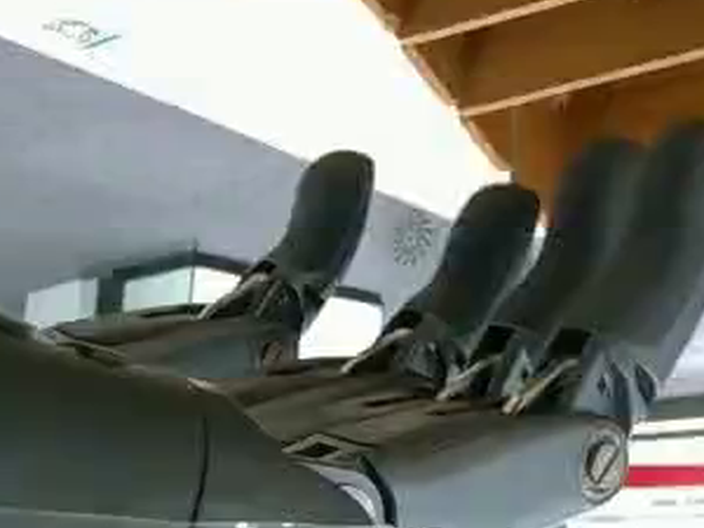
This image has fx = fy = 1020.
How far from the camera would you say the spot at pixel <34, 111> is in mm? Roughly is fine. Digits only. 2518
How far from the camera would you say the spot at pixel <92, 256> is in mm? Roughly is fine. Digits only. 3804
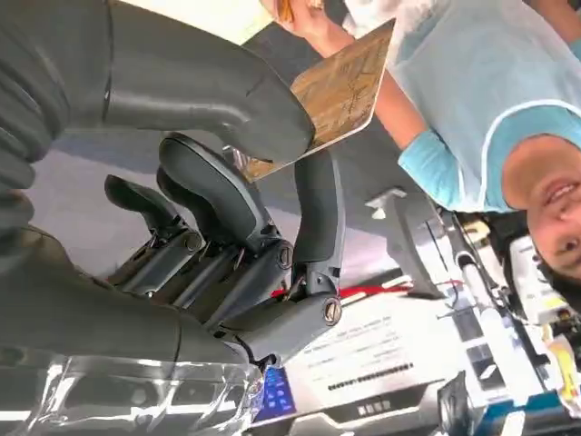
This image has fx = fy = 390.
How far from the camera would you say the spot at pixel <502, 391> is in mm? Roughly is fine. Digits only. 6089
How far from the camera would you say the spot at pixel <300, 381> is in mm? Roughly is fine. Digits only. 7850
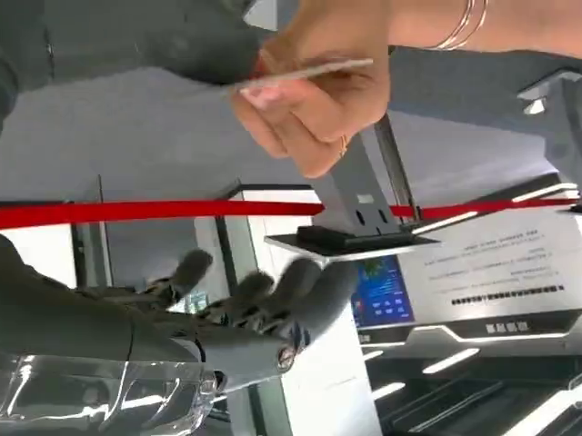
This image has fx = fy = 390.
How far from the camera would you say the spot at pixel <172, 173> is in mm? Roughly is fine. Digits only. 2863
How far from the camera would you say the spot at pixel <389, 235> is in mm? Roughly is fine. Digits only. 1206
